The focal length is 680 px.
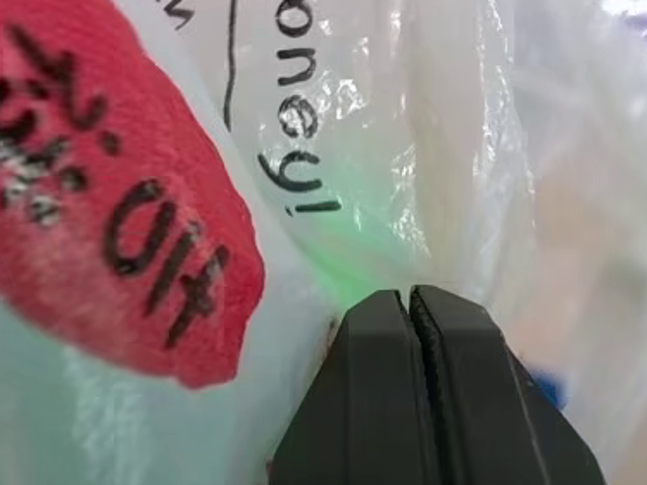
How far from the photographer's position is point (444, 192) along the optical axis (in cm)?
11.0

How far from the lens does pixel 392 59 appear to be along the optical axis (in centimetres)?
11.1

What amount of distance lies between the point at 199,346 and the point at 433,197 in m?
0.054

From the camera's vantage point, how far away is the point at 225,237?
7.1 cm

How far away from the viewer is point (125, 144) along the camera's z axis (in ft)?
0.209

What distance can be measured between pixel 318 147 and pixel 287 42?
0.019 meters

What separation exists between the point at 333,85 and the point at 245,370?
0.055 meters

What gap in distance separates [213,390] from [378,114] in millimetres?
58

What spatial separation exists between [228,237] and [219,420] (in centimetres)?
1.9

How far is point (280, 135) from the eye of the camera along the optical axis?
0.110 metres

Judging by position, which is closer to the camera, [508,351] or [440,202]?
[508,351]

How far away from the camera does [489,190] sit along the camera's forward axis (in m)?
0.110

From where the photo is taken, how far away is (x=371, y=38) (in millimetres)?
111

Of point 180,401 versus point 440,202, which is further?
point 440,202

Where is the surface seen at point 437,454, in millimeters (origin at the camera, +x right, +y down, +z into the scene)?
(11, 20, 63)

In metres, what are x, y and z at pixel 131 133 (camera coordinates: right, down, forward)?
(-0.018, -0.010, 0.064)

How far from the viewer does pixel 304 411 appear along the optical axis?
0.066m

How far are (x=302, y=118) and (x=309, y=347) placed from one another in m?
0.042

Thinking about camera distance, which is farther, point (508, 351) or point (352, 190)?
point (352, 190)

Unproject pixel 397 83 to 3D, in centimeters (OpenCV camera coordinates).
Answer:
(1.2, -2.6, 11.1)

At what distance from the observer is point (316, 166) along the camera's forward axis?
0.106 m
